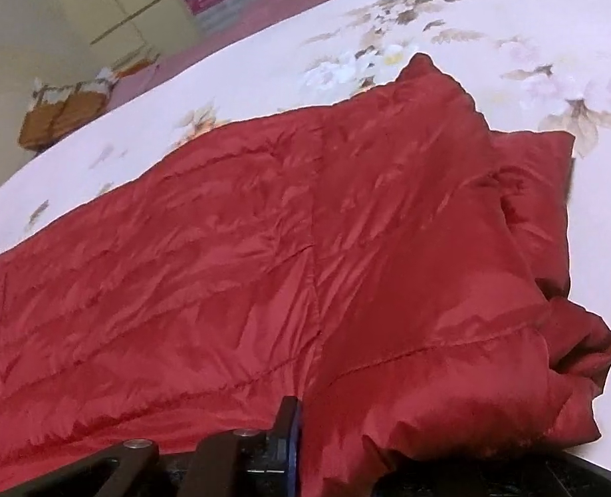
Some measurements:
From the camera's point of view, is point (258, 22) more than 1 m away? yes
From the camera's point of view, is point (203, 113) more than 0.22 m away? yes
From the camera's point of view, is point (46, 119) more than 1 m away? yes
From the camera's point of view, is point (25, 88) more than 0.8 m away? yes
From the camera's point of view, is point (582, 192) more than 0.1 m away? yes
